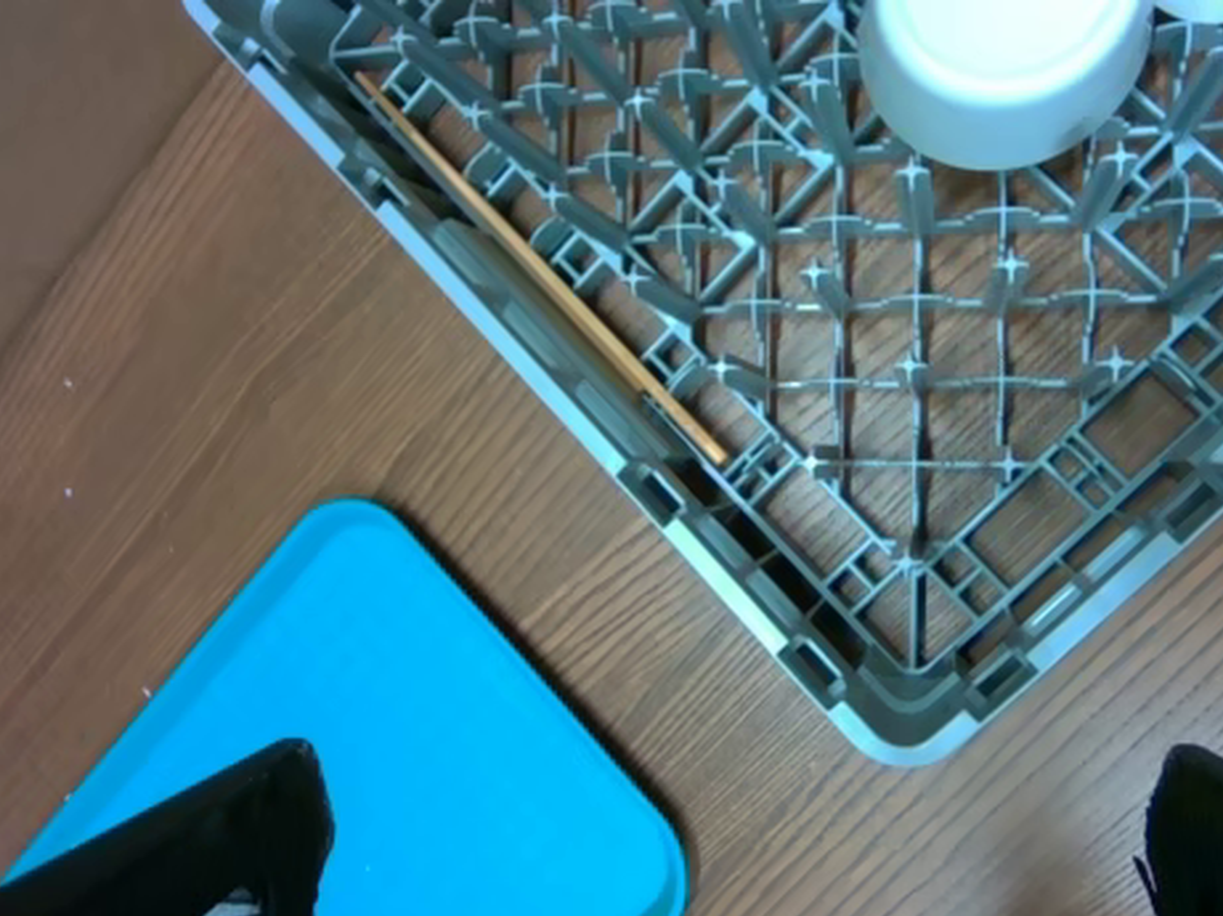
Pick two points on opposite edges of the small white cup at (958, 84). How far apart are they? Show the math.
True size ≈ 10.2 cm
Opposite edges: (866, 84), (1131, 84)
Apparent size = 1131 - 866 = 265 px
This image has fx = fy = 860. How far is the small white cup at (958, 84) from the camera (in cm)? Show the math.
Distance from the camera = focal length * true size / apparent size = 860 * 10.2 / 265 = 33.1 cm
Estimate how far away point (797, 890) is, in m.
0.435
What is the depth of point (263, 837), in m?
0.083
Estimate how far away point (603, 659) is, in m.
0.458
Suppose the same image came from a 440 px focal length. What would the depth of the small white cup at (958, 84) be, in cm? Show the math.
Distance from the camera = focal length * true size / apparent size = 440 * 10.2 / 265 = 16.9 cm
